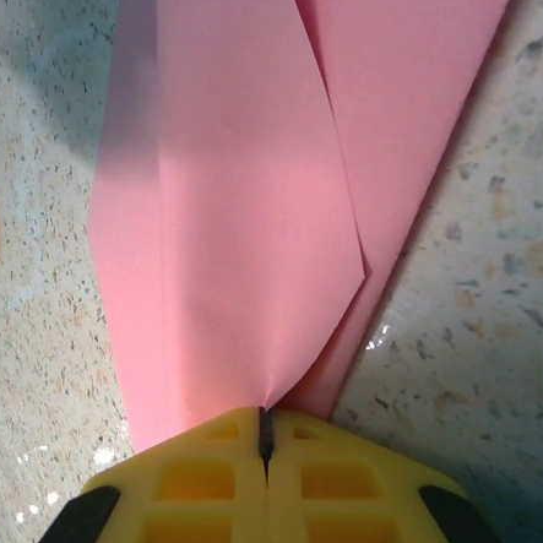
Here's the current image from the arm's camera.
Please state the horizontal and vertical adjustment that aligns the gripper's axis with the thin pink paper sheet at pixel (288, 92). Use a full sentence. The sideways and vertical offset from the gripper's axis to the thin pink paper sheet is 0.003 m to the right and 0.061 m up.
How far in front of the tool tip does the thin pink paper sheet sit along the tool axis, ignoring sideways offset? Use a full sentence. The forward distance from the fingertips along the gripper's axis to the thin pink paper sheet is 0.016 m.
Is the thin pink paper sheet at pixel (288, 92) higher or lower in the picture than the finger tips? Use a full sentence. In the picture, the thin pink paper sheet at pixel (288, 92) appears higher than the finger tips.
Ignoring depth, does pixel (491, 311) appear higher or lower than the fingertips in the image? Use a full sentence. In the image, pixel (491, 311) appears higher than the fingertips.
